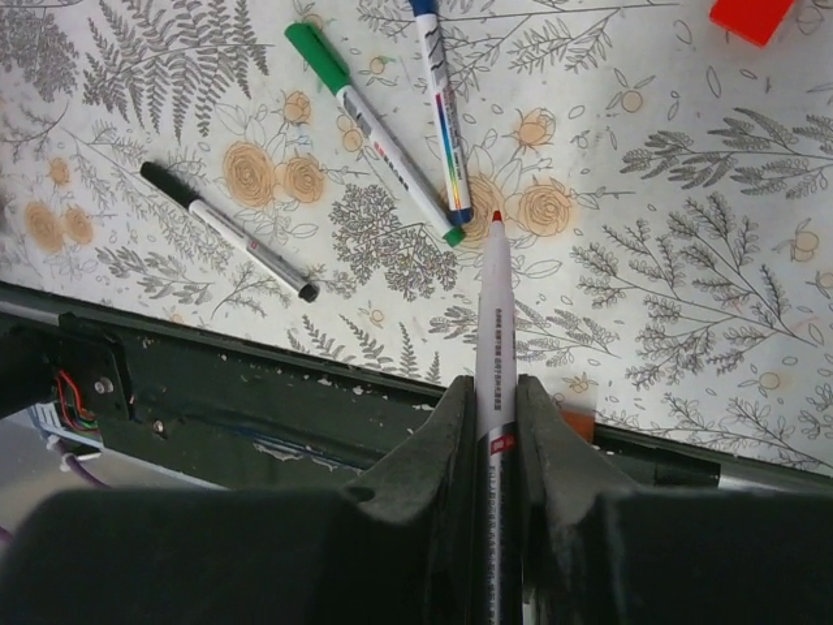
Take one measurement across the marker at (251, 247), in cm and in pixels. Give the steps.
Real size ≈ 14.2 cm
Opposite edges: (142, 164), (315, 296)
Apparent size = sqrt((315 - 142)^2 + (296 - 164)^2) = 218 px
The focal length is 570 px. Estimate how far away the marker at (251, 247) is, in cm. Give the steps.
Distance from the camera = focal length * real size / apparent size = 570 * 14.2 / 218 = 37.1 cm
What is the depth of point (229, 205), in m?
0.356
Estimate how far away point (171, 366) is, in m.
0.426
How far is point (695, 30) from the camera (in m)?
0.235
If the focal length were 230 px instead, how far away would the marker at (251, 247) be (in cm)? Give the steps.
Distance from the camera = focal length * real size / apparent size = 230 * 14.2 / 218 = 15.0 cm
